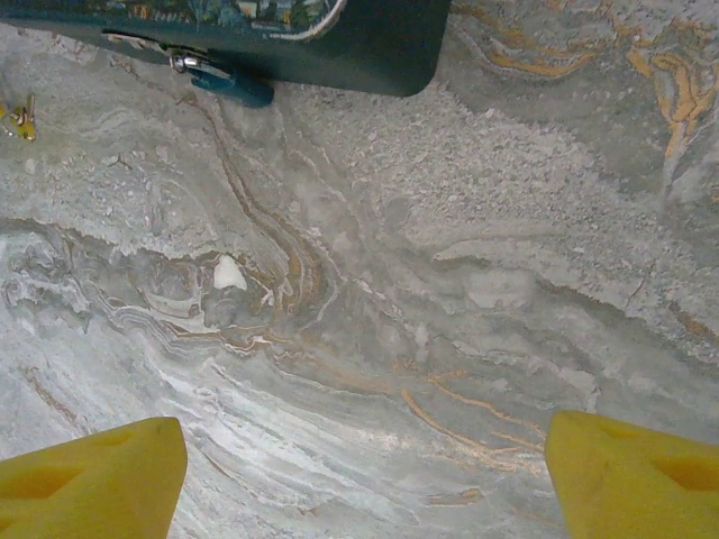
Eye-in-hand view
[request] What's the z-distance of point <506, 17> from the camera (centimeters)? Just the number.
[reply] 15
[request] what is distance between point <208, 513> and point <20, 409>
(Unit: centimeters) Just the number.
[reply] 20
[request] which is deeper point <420, 19> or point <20, 409>
[reply] point <20, 409>
[request] Measure how far point <506, 17> and point <420, 19> are from each other. (Unit: centimeters) Just the number.
[reply] 4
[request] Length of the straight line joining point <54, 127> and point <500, 49> (centimeters)? Just the number.
[reply] 27
[request] How far back is point <208, 513> relative to point <500, 49>, as seen by the camera (centimeters)? Just the number.
[reply] 10
[request] Depth-wise, point <54, 127> or point <493, 40>: which comes first?
[reply] point <493, 40>
